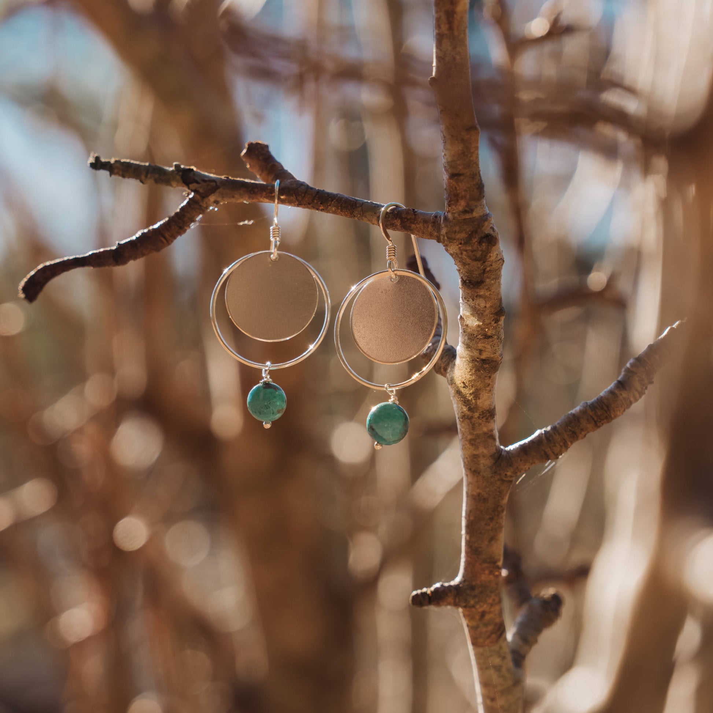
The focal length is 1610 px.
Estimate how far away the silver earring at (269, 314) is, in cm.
33.9
